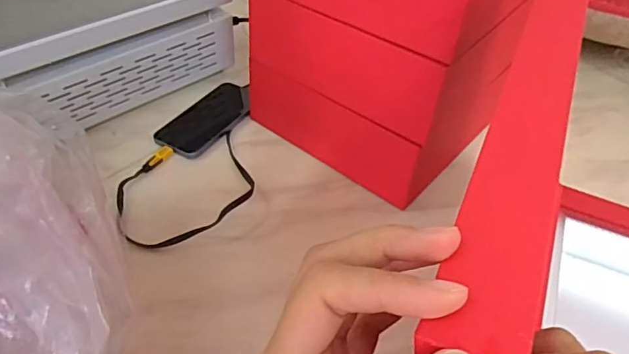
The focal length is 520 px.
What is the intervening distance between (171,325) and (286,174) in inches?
8.90

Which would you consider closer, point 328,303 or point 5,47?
point 328,303

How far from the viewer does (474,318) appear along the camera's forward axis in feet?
0.50

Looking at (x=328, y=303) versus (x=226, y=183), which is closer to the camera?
(x=328, y=303)

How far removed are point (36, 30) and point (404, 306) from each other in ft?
1.83

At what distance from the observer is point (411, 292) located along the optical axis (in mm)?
152

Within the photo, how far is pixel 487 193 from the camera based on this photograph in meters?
0.19

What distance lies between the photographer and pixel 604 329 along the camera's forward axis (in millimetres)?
570

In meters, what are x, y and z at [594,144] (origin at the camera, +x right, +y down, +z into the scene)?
(0.368, -0.043, 0.682)

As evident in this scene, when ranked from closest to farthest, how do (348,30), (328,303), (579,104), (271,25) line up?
(328,303)
(348,30)
(271,25)
(579,104)

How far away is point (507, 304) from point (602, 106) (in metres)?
0.71

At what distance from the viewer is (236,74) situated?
0.77 meters

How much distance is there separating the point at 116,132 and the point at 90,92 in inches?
2.46

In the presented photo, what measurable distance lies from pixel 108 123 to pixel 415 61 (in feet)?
1.27

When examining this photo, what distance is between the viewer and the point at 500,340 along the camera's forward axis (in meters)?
0.15

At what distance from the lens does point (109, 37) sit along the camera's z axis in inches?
23.41

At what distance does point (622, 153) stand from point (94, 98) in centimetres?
67.2

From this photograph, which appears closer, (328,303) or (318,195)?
(328,303)

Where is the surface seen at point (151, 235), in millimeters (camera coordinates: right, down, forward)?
(-164, 58, 518)

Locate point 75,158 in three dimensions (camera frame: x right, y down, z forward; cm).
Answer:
(-19.3, -1.6, 41.3)

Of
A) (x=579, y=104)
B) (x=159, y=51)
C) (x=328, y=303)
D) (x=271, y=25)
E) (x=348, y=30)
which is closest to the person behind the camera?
(x=328, y=303)

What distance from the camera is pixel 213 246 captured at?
1.712ft

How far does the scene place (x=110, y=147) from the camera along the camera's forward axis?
2.089ft
